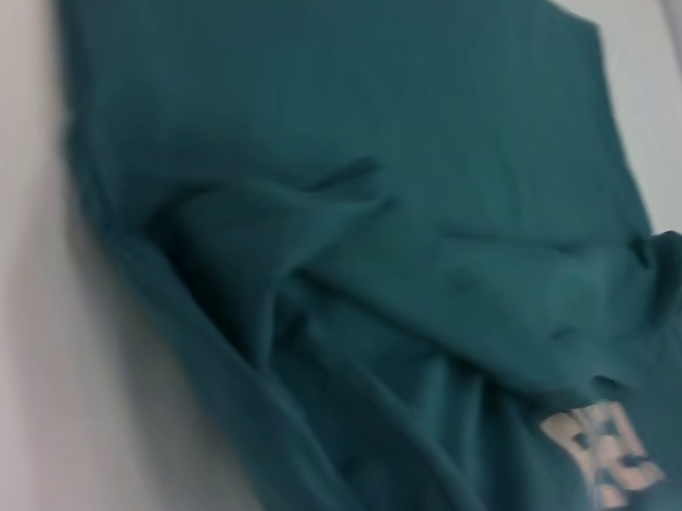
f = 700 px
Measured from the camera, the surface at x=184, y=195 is twenty-four centimetres away.
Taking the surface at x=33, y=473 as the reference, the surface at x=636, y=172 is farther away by forty-seven centimetres.
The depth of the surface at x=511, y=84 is forty-eight centimetres.
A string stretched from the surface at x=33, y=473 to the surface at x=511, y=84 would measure forty centimetres.
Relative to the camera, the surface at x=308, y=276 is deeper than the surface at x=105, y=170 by five centimetres.
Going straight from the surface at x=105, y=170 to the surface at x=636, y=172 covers fifty-five centimetres.
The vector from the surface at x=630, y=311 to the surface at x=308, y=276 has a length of thirty-three centimetres.
